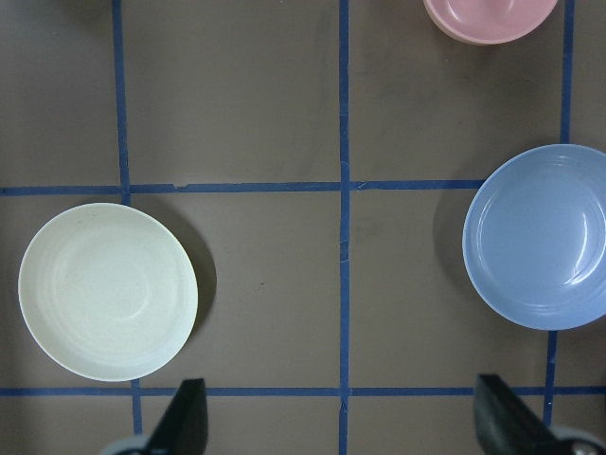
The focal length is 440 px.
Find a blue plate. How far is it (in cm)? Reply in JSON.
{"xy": [535, 222], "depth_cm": 48.3}
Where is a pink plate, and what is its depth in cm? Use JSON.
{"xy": [470, 21], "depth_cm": 45.5}
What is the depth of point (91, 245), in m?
0.496
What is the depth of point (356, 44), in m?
0.472
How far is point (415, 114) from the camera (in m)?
0.479
